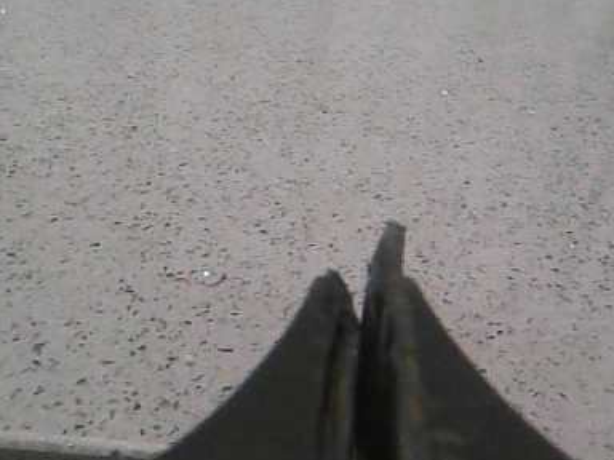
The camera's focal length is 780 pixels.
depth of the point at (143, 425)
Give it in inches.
7.9 inches
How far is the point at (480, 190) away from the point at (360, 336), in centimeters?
20.7 centimeters
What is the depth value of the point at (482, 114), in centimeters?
37.6 centimeters
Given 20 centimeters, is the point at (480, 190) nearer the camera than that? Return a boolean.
False
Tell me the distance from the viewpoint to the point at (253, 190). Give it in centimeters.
29.8 centimeters
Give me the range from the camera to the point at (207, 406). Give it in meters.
0.207 meters
